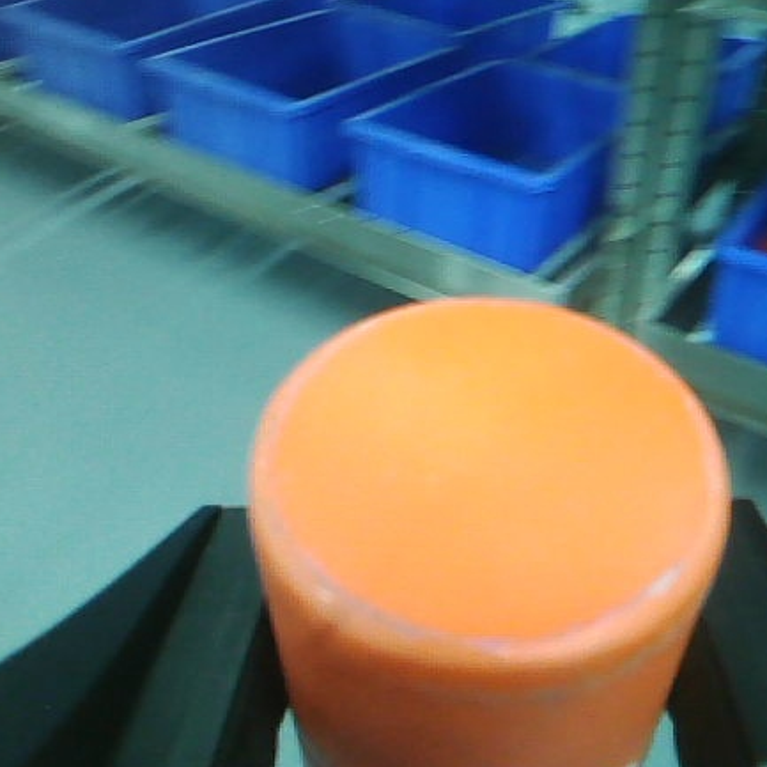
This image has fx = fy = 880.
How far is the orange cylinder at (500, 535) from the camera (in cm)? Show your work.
Real span ≈ 4.6 cm
Endpoints: (252, 535), (727, 535)
Span in the image = 727 - 252 = 475 px
Depth = focal length × real span / span in the image = 880 × 4.6 / 475 = 8.5 cm
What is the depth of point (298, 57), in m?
1.701
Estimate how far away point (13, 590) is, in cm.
132.6
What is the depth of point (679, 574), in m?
0.081
